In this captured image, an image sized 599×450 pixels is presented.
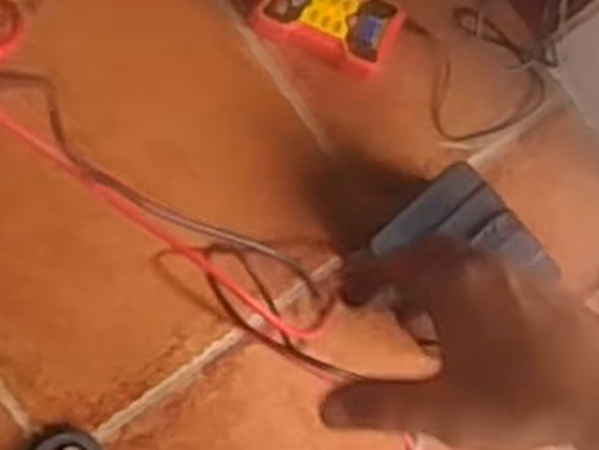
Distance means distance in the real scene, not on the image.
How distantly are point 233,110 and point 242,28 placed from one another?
100 mm

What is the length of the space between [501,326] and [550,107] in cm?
100.7

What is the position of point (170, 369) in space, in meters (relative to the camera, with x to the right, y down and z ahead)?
(-0.150, 0.168, 1.330)

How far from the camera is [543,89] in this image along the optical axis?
4.598 feet

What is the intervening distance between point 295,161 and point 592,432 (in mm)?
977

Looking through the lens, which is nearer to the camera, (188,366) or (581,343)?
(581,343)

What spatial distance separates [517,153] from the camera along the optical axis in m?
1.411

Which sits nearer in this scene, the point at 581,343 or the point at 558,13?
the point at 581,343

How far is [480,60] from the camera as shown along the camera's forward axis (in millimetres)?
1393

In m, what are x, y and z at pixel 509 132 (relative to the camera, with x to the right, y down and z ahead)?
(0.256, -0.113, 1.409)

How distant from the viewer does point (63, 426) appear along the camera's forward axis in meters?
1.312

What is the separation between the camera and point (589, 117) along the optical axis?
4.667ft

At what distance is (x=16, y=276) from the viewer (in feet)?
4.364

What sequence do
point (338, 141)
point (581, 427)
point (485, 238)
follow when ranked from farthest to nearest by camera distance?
point (338, 141)
point (485, 238)
point (581, 427)

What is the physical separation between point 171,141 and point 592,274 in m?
0.532

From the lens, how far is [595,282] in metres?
1.414

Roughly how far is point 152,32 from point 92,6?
0.264 ft

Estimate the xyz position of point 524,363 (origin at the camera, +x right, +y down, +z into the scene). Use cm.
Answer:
(8.5, 5.2, 43.9)

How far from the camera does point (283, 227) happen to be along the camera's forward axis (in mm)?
1372

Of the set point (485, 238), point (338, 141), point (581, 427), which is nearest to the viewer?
point (581, 427)

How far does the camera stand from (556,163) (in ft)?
4.635

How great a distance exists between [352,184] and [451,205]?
174mm

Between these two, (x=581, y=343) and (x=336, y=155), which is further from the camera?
(x=336, y=155)
